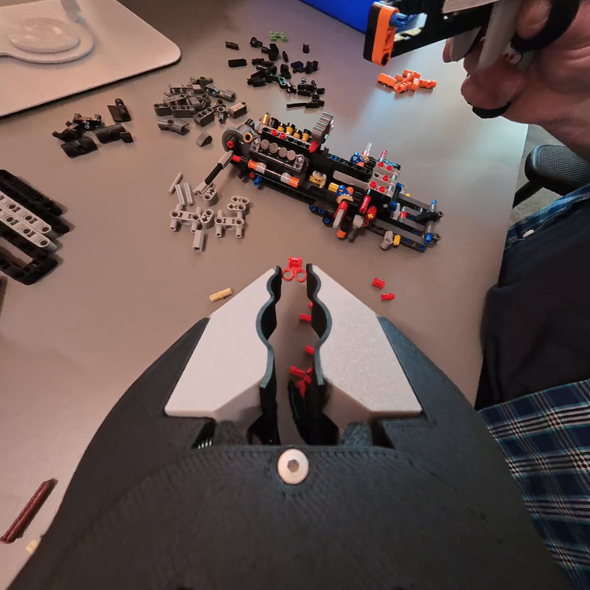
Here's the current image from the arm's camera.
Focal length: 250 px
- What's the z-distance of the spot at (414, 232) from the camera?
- 9.1 inches
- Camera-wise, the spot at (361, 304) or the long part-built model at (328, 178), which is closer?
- the spot at (361, 304)
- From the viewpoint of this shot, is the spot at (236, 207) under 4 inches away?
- no
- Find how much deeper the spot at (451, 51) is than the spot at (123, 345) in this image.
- 1.3 inches
